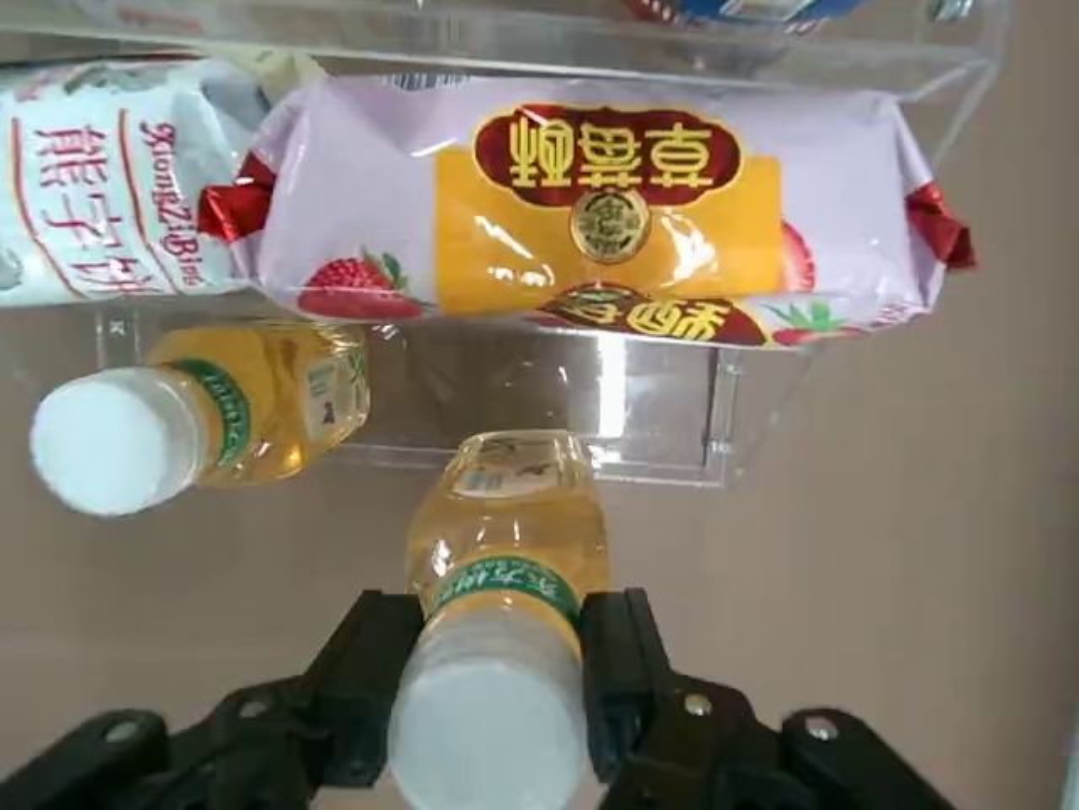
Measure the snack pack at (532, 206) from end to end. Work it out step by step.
Actual span ≈ 17.5 cm
Opposite edges: (207, 192), (960, 225)
Span in pixels = √((960 − 207)² + (225 − 192)²) = 754 px
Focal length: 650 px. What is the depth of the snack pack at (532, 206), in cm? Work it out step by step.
Distance from the camera = focal length × actual span ÷ span in pixels = 650 × 17.5 ÷ 754 = 15.1 cm
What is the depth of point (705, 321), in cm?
19.1
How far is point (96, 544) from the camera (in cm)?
35.2
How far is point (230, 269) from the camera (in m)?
0.164
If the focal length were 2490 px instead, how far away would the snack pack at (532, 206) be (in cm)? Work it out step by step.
Distance from the camera = focal length × actual span ÷ span in pixels = 2490 × 17.5 ÷ 754 = 57.8 cm
